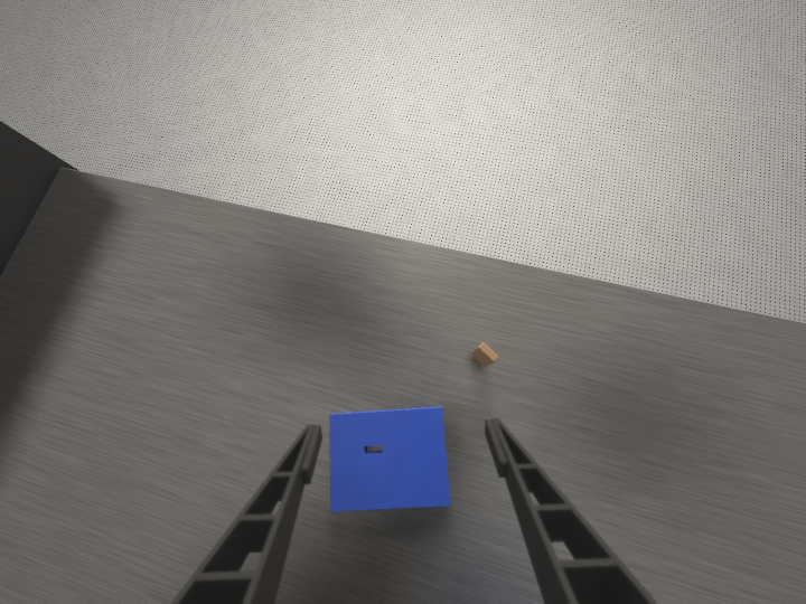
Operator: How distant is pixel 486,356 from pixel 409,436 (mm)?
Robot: 105
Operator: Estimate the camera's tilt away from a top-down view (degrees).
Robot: 16
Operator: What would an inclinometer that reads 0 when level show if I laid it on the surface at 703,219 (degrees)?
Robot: 0
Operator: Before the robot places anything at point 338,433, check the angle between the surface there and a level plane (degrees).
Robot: 0
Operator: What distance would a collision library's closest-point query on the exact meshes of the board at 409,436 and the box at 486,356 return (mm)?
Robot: 56
